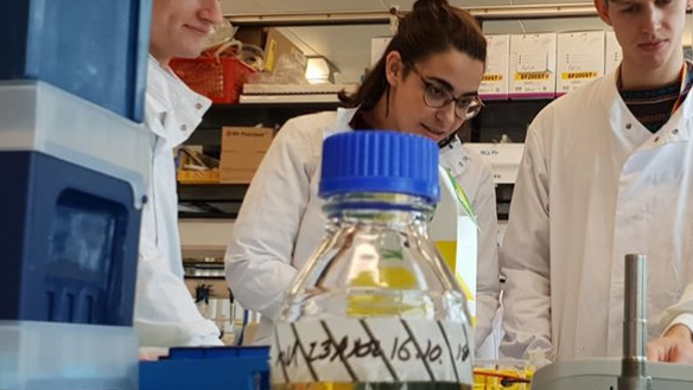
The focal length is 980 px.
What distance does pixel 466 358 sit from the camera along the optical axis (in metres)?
0.44

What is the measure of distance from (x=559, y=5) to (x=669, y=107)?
2982mm

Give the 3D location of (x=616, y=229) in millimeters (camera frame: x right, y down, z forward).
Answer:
(507, 65, 1805)

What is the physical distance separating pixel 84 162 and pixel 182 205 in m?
3.57

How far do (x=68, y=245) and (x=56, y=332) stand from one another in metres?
0.05

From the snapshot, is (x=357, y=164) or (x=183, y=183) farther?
(x=183, y=183)

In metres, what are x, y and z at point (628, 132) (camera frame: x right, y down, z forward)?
(0.55, -0.12, 1.87)

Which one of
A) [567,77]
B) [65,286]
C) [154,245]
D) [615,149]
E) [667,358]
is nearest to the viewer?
[65,286]

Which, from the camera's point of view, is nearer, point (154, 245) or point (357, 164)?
point (357, 164)

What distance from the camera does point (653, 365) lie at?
24.7 inches

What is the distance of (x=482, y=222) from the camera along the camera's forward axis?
2209mm

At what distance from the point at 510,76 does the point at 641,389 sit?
2999 millimetres

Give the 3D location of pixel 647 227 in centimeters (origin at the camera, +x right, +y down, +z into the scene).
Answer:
(56, 6, 179)

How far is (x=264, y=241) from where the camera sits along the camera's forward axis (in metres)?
2.09

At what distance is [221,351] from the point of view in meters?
0.55

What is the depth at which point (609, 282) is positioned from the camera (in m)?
1.81

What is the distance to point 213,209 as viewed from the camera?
3981mm

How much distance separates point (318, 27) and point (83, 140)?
4985mm

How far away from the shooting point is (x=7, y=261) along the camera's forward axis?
18.7 inches

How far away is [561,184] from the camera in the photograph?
1943 mm

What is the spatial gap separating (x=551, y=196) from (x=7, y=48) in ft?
5.15

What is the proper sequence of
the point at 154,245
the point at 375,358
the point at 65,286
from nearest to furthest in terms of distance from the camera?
the point at 375,358 → the point at 65,286 → the point at 154,245
